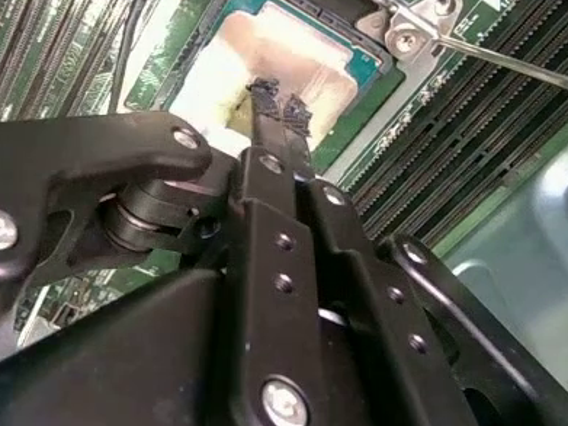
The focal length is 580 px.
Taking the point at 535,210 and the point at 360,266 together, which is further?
the point at 535,210

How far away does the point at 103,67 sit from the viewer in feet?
0.516

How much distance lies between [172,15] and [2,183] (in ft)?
0.299

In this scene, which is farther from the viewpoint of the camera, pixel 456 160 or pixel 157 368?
pixel 456 160

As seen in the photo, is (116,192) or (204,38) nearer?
(116,192)

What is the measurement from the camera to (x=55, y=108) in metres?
0.163

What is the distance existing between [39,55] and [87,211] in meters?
0.077

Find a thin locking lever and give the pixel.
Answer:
[549, 73]

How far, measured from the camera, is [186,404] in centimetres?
6.5

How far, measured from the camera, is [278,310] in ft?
0.253

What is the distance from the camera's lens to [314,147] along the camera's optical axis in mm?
171

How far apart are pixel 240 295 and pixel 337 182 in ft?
0.376

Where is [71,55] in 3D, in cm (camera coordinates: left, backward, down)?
(5.9, -15.4, -4.4)

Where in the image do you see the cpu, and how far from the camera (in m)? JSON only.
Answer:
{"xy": [244, 55], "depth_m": 0.152}

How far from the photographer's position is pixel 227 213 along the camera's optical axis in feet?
0.351

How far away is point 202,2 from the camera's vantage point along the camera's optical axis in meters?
0.148

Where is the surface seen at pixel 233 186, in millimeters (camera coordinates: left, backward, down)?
(10, -114, -5)

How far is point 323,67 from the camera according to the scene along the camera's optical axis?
0.156 m

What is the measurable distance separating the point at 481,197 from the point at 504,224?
0.012m
